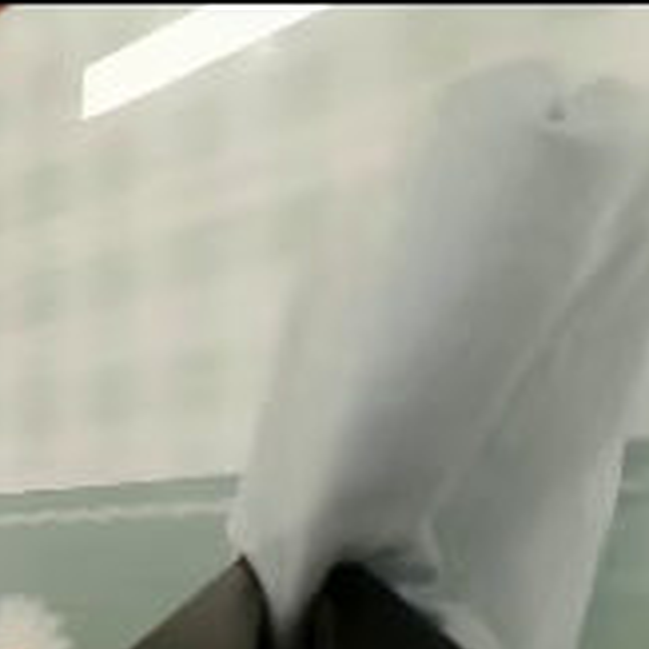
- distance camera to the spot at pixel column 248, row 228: 55.3 cm
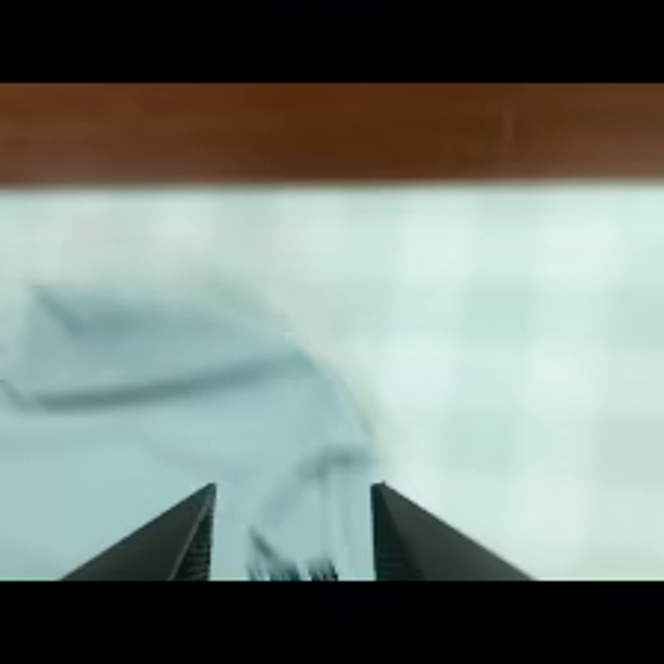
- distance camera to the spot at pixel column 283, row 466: 41.0 cm
